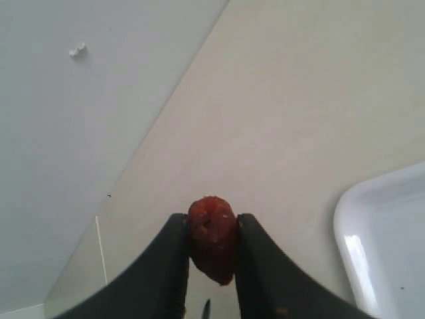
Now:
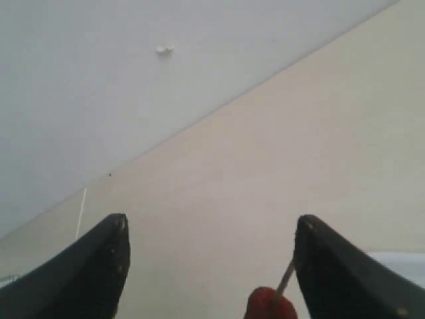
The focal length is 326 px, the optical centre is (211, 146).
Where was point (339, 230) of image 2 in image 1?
[319, 173]
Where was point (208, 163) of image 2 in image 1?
[182, 151]
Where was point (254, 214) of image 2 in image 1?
[237, 187]
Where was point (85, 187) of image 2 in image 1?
[95, 216]
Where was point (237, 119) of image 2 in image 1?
[191, 94]
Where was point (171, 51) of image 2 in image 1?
[85, 49]
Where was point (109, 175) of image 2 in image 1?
[109, 196]
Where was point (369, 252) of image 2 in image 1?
[356, 187]
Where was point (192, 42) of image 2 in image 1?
[100, 30]
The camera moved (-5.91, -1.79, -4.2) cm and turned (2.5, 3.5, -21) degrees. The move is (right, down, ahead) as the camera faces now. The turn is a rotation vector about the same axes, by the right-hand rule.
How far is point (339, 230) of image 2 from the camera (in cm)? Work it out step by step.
In image 1: (319, 173)
Lens distortion: small
Without the rotation = (319, 173) rotated by (-2.5, -3.5, 21) degrees = (279, 220)
Parallax in x = 279 - 339 = -60 px
Pixels from centre = 279 - 211 = 68 px
Depth = (focal length * move right - pixels from centre * move ahead) / parallax = (326 * (-5.91) - 68 * (-4.2)) / (-60) = (-1926.66 - (-285.6)) / (-60) = -1641.06 / (-60) = 27.4 cm
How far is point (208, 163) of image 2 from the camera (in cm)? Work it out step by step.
In image 1: (182, 151)
Lens distortion: small
Without the rotation = (182, 151) rotated by (-2.5, -3.5, 21) degrees = (160, 151)
Parallax in x = 160 - 208 = -48 px
Pixels from centre = 160 - 211 = -51 px
Depth = (focal length * move right - pixels from centre * move ahead) / parallax = (326 * (-5.91) - (-51) * (-4.2)) / (-48) = (-1926.66 - 214.2) / (-48) = -2140.86 / (-48) = 44.6 cm
